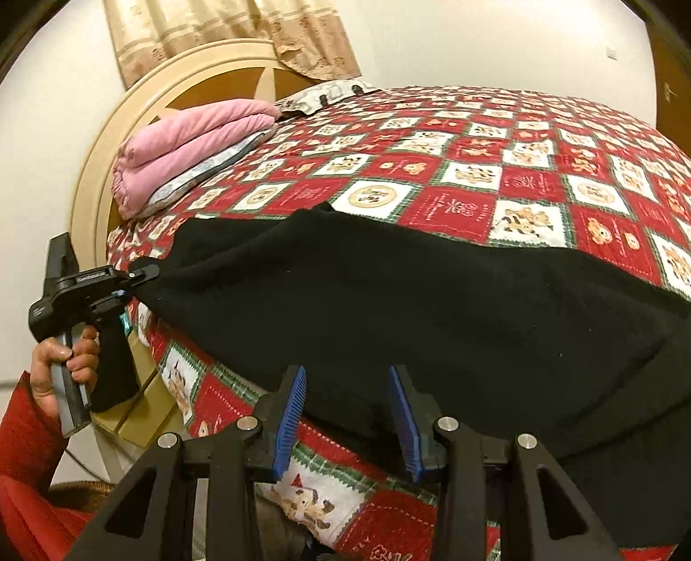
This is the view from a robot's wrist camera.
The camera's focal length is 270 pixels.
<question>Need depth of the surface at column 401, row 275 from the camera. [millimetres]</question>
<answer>188 millimetres</answer>
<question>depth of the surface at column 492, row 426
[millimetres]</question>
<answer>110 millimetres</answer>
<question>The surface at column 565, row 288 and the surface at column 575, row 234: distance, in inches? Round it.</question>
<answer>3 inches</answer>
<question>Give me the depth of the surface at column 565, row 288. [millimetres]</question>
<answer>138 millimetres</answer>
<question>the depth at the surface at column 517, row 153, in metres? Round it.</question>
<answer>0.33 metres</answer>
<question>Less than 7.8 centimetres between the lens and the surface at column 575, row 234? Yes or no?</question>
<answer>no</answer>
